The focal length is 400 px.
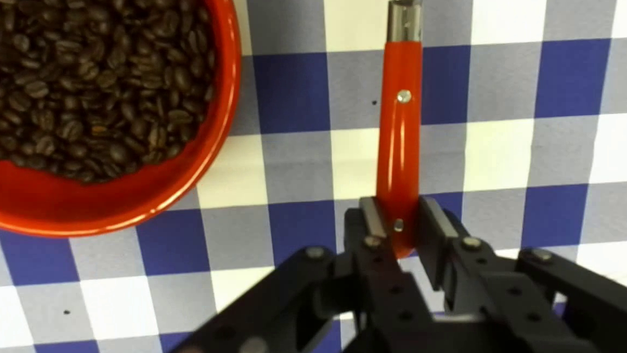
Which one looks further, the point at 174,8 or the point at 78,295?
the point at 78,295

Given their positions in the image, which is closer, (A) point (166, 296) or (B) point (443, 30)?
(B) point (443, 30)

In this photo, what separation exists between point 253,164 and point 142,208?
0.236 ft

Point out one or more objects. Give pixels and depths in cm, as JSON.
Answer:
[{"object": "beans", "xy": [96, 77], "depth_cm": 20.2}, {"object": "spoon", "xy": [399, 131], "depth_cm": 15.2}]

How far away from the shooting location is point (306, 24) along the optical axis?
8.42 inches

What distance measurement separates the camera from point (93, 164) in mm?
204

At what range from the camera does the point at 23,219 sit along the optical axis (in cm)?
18.6

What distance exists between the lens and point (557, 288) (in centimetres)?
10.9

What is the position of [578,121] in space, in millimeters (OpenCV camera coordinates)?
(159, -33, 235)

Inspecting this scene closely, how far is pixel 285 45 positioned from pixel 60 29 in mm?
113

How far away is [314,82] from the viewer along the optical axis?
22.3cm

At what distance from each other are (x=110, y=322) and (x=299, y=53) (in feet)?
0.691

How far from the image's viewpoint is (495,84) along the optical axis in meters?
0.227

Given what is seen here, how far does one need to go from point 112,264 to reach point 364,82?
19.0 cm

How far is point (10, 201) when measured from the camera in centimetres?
19.3

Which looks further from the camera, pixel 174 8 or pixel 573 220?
pixel 573 220

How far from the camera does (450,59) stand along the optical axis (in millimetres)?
222

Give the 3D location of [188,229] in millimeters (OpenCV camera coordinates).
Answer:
(-77, 33, 245)
